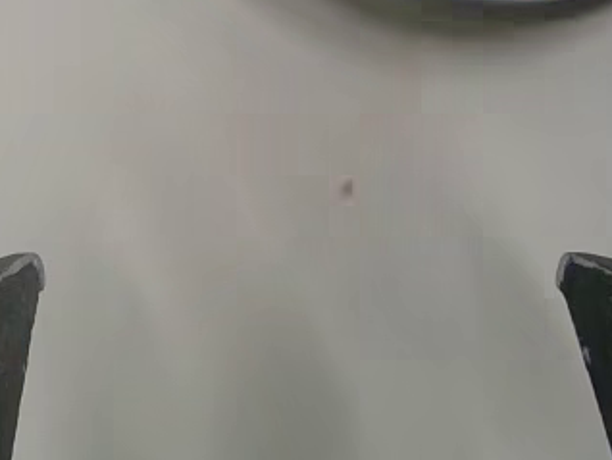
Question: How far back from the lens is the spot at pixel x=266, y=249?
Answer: 0.161 meters.

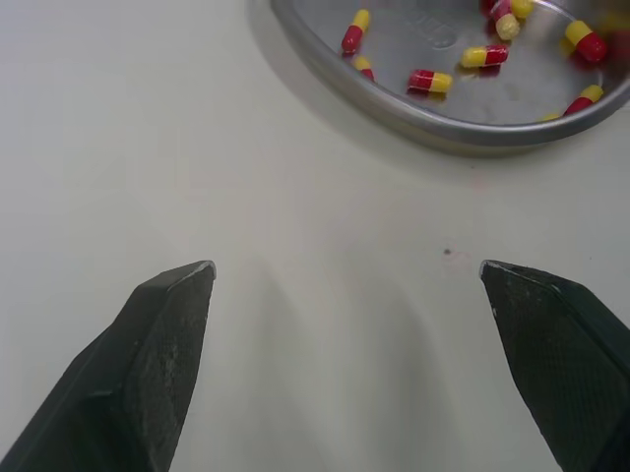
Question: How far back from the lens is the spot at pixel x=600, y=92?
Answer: 0.167 meters.

